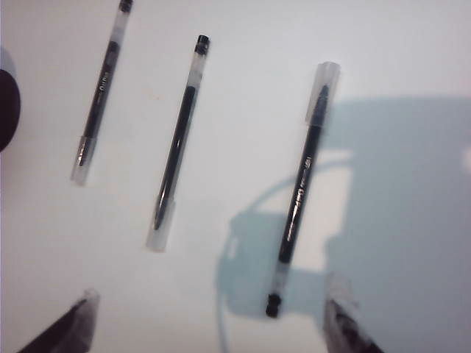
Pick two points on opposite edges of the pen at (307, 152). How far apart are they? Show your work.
True span ~ 15.6 cm
Edge pixels: (267, 314), (330, 62)
Span in the image = sqrt((330 - 267)**2 + (314 - 62)**2) = 260 px
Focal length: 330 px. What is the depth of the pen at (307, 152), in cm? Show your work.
Distance from the camera = focal length * true span / span in the image = 330 * 15.6 / 260 = 19.8 cm
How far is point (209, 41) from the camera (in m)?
0.23
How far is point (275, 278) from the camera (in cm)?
20.5
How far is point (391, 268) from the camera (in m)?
0.18
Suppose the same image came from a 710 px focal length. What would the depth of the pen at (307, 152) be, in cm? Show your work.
Distance from the camera = focal length * true span / span in the image = 710 * 15.6 / 260 = 42.6 cm
